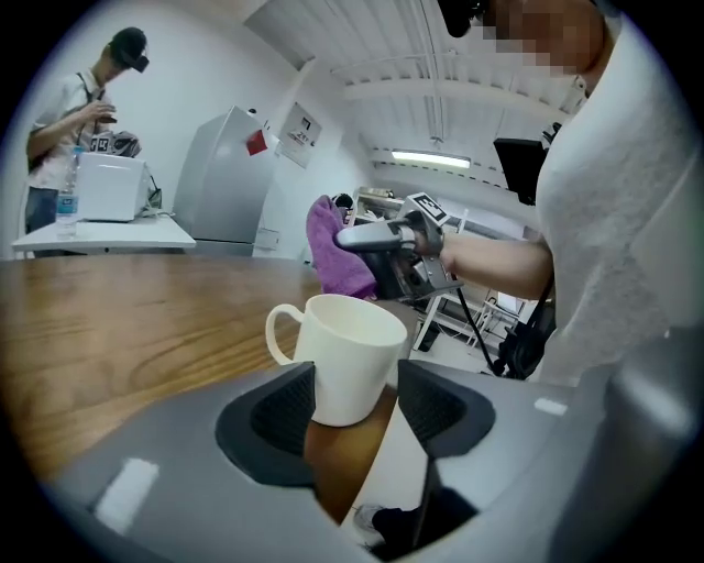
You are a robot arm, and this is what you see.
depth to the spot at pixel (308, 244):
2.45 m
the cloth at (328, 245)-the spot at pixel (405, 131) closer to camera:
the cloth at (328, 245)
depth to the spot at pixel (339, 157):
2.36 m
